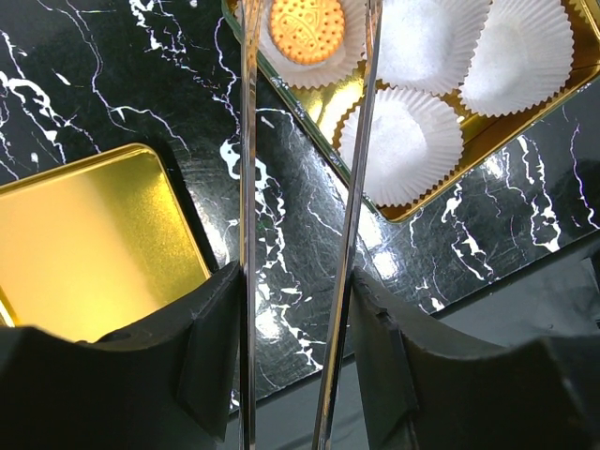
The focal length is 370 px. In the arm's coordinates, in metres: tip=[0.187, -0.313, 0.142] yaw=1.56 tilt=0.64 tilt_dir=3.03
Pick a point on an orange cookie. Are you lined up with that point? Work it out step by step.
Orange cookie: pixel (307, 27)
Going straight down, the gripper lands at: (285, 214)
Gap right in the image ≈ 0.013 m
Gap up in the image ≈ 0.124 m
Image right, in the arm's axes = (cos(yaw), sin(yaw)) = (cos(1.56), sin(1.56)) = (0.011, 1.000)
Image up, in the arm's axes = (-sin(yaw), cos(yaw)) = (-1.000, 0.011)
Move = gap right * image right + gap up * image up = 0.013 * (0.011, 1.000) + 0.124 * (-1.000, 0.011) = (-0.124, 0.014) m
Target = tip + move = (0.187, -0.313) + (-0.124, 0.014) = (0.063, -0.299) m
Length of the move = sqrt((-0.124)^2 + 0.014^2) = 0.125 m
Lined up (within 0.02 m)? 0.125 >= 0.02, so no
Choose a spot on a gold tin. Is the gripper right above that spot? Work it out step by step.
Gold tin: pixel (98, 248)
Going straight down, the gripper lands at: (285, 214)
Gap right in the image ≈ -0.142 m
Gap up in the image ≈ -0.027 m
Image right, in the arm's axes = (cos(yaw), sin(yaw)) = (cos(1.56), sin(1.56)) = (0.011, 1.000)
Image up, in the arm's axes = (-sin(yaw), cos(yaw)) = (-1.000, 0.011)
Move = gap right * image right + gap up * image up = -0.142 * (0.011, 1.000) + (-0.027) * (-1.000, 0.011) = (0.025, -0.142) m
Target = tip + move = (0.187, -0.313) + (0.025, -0.142) = (0.212, -0.455) m
Length of the move = sqrt(0.025^2 + (-0.142)^2) = 0.144 m
Lined up (within 0.02 m)? 0.144 >= 0.02, so no
